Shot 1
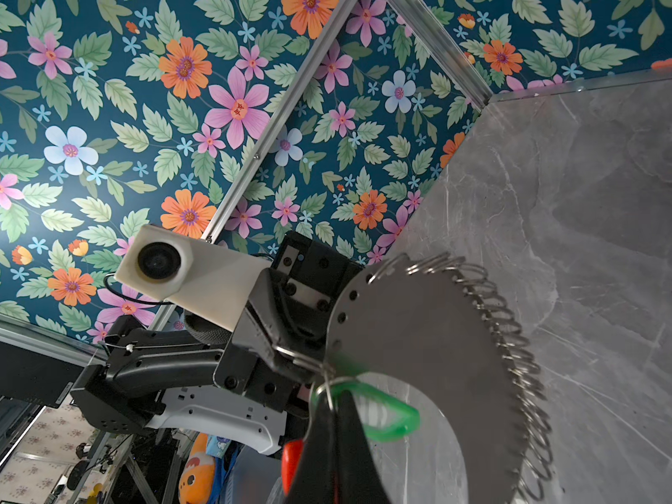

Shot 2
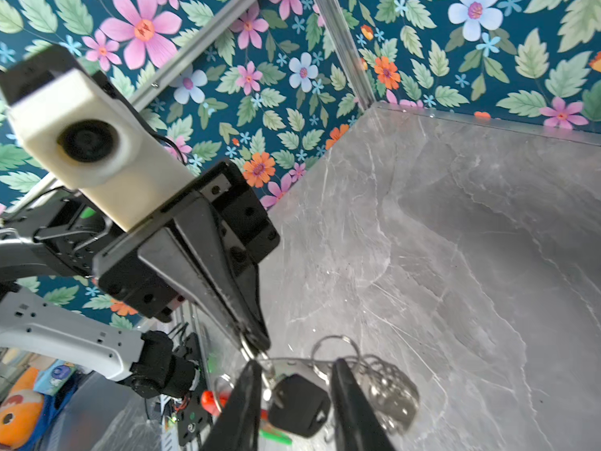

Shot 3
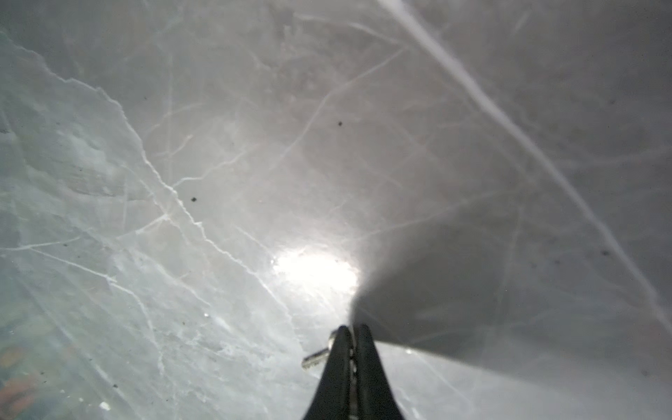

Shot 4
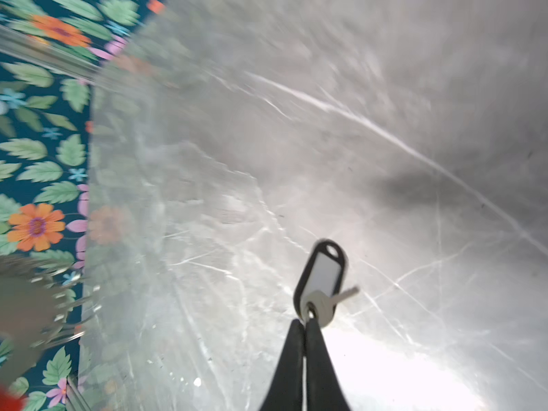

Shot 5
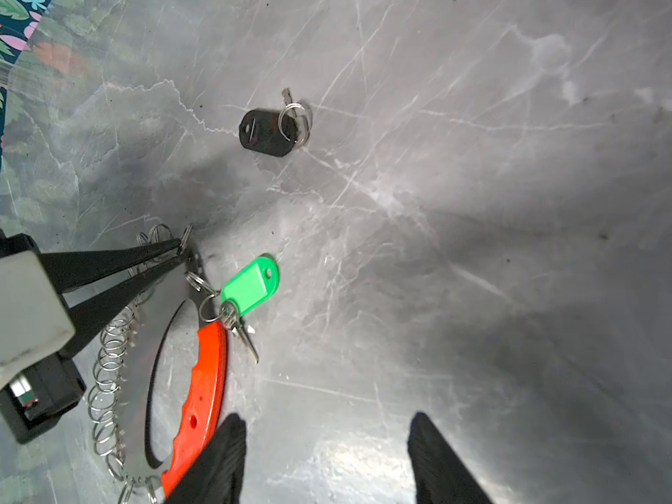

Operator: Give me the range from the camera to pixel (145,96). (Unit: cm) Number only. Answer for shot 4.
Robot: 43.5
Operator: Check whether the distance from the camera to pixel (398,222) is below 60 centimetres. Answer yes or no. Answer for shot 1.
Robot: no
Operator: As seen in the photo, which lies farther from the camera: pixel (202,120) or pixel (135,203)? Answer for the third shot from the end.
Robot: pixel (135,203)
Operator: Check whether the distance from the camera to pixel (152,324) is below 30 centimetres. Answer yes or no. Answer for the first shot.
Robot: no
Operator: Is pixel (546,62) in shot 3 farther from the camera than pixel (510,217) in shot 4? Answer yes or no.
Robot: no
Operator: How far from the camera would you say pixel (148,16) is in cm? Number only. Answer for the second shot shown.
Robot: 53.1
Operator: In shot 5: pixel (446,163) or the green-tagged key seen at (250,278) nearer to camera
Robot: pixel (446,163)
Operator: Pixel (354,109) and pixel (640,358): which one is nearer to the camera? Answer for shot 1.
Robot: pixel (640,358)
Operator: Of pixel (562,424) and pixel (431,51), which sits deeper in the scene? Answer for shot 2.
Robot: pixel (431,51)
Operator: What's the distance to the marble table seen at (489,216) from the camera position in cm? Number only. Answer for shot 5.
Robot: 12.0
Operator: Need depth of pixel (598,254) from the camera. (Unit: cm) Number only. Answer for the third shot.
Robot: 6.8
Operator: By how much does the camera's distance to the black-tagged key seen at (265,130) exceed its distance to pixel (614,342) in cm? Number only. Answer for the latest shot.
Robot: 8.3
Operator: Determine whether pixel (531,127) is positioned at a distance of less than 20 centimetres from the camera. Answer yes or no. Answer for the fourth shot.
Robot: yes
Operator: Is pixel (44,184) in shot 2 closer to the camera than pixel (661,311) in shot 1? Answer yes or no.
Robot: no
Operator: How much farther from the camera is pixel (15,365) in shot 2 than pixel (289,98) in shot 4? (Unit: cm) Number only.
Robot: 65.4
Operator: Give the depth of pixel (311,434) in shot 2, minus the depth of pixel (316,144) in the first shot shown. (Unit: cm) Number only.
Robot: -54.6
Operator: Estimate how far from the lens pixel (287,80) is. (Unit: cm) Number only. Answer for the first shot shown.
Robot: 60.8
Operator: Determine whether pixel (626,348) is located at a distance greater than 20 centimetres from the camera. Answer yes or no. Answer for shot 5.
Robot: no
